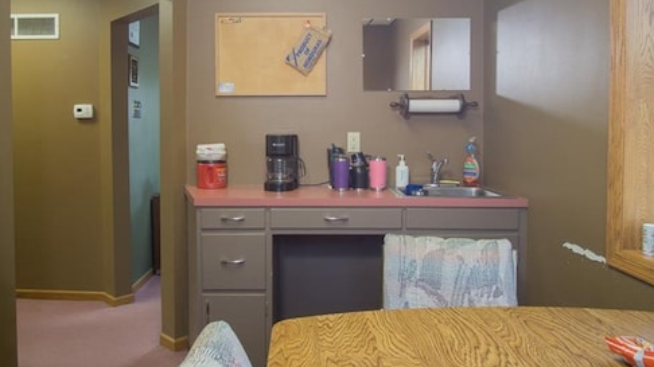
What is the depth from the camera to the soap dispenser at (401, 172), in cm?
264.5
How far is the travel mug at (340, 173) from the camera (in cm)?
257.2
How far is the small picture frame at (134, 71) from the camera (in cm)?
355.7
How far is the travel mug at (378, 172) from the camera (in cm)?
260.2
